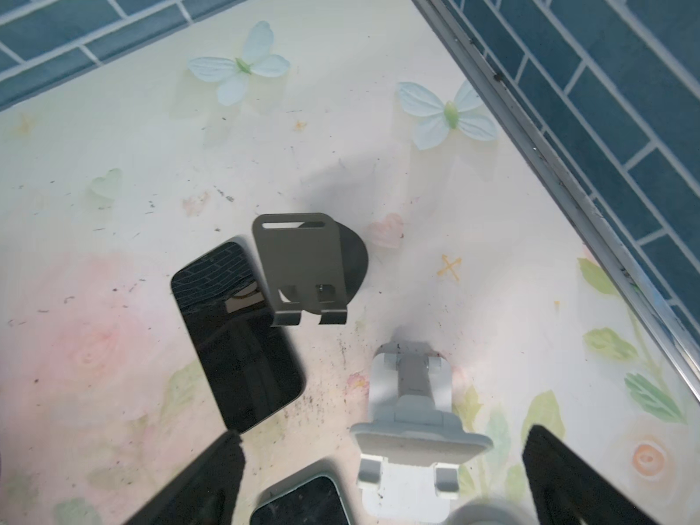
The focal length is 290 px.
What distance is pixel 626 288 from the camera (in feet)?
0.813

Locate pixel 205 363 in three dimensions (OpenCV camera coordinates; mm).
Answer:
(-123, 83, 266)

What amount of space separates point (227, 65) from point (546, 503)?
1.467 feet

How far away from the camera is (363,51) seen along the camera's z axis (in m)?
0.350

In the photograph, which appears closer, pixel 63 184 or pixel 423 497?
pixel 423 497

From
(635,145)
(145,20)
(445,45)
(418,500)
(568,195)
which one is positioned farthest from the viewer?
(145,20)

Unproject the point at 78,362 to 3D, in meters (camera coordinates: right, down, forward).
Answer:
(-0.242, 0.085, 0.290)

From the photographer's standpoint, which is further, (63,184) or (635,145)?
(63,184)

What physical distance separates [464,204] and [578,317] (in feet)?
0.449

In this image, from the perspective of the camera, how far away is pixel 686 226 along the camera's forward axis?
0.739 feet

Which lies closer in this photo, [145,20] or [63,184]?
[63,184]

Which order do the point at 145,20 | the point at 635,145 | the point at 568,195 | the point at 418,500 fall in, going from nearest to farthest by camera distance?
the point at 418,500 < the point at 635,145 < the point at 568,195 < the point at 145,20

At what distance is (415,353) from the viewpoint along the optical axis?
245 mm

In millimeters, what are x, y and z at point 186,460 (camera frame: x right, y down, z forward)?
(-133, 153, 252)

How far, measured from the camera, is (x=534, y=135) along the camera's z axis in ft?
1.119

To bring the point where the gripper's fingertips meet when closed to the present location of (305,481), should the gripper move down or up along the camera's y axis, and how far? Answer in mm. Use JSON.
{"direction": "down", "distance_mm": 106}

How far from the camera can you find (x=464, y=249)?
26.7 cm

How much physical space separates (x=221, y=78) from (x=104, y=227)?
0.196 metres

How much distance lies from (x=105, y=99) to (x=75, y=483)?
1.203 ft

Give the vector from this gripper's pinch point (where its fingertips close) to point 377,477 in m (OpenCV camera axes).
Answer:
(0.011, 0.082, 0.103)

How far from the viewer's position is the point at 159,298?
0.297 m

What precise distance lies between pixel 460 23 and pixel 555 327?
0.392m

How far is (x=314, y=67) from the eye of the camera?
1.156 feet

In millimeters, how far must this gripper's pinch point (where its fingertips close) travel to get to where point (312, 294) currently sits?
149

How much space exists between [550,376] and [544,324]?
4.1cm

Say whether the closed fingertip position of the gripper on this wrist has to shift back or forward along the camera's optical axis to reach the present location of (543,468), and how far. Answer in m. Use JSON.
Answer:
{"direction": "back", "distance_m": 0.020}

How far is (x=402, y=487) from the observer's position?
21.8 centimetres
